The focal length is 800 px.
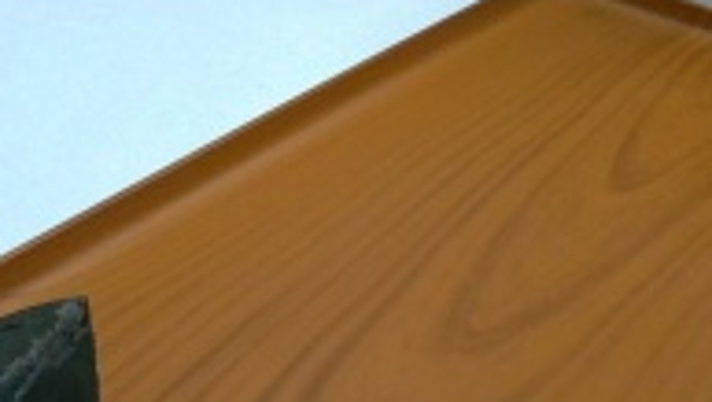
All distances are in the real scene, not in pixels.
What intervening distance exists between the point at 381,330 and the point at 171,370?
0.211 ft

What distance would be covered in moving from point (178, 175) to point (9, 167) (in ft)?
0.245

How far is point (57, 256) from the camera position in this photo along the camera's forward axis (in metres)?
0.260

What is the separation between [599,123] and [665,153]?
0.100 ft

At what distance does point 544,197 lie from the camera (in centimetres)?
29.9

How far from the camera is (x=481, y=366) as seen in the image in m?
0.234

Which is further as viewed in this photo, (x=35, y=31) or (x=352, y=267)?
(x=35, y=31)

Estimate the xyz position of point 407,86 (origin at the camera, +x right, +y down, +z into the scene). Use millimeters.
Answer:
(22, -49, 360)

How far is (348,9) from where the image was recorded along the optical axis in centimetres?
42.7

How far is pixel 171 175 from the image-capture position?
289 mm

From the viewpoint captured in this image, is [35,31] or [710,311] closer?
[710,311]

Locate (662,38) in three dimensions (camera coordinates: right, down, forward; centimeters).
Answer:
(14.8, -7.7, 40.0)

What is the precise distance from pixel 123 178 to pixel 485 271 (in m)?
0.142

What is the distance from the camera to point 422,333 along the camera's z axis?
0.244 meters

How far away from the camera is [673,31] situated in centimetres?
40.6

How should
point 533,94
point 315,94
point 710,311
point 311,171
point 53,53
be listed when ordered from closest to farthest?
point 710,311 → point 311,171 → point 315,94 → point 533,94 → point 53,53

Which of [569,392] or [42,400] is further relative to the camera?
[569,392]

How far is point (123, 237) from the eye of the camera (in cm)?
27.4

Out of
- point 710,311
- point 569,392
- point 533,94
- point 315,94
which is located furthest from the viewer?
point 533,94

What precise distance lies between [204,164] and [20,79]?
0.411ft

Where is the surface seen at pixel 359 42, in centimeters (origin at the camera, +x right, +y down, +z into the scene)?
(0.1, -7.6, 40.0)

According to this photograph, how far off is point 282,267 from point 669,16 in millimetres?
260

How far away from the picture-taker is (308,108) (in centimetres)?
33.1
